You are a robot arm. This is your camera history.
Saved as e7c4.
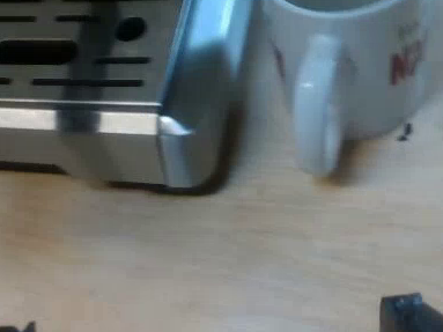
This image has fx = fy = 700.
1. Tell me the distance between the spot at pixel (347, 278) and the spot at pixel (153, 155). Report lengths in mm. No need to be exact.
118 mm
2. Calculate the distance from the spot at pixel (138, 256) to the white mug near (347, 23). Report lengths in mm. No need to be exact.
164 mm
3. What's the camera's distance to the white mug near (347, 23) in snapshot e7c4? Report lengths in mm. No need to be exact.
326 mm
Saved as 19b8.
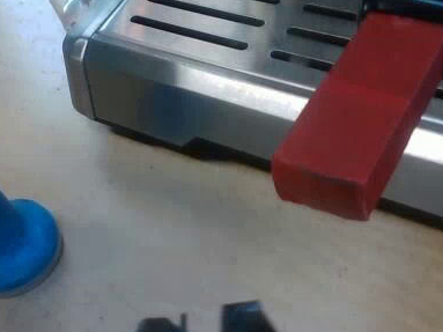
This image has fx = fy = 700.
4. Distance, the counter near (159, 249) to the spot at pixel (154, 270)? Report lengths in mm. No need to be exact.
12 mm
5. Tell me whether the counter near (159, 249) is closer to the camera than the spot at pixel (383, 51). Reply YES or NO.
NO
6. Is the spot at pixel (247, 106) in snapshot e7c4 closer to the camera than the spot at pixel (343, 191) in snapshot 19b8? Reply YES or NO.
NO
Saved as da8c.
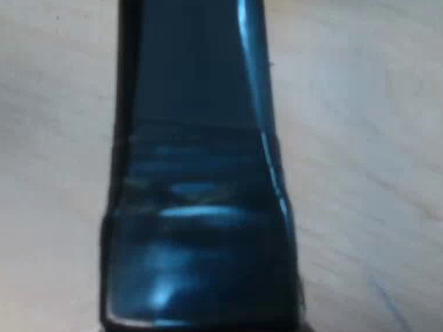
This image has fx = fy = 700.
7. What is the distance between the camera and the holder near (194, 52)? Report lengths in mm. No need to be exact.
100 mm
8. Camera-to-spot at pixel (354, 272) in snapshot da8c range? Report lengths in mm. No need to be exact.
234 mm
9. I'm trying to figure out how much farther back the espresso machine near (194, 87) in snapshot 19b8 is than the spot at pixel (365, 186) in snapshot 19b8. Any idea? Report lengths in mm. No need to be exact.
178 mm
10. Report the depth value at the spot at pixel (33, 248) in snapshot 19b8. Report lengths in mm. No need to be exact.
329 mm
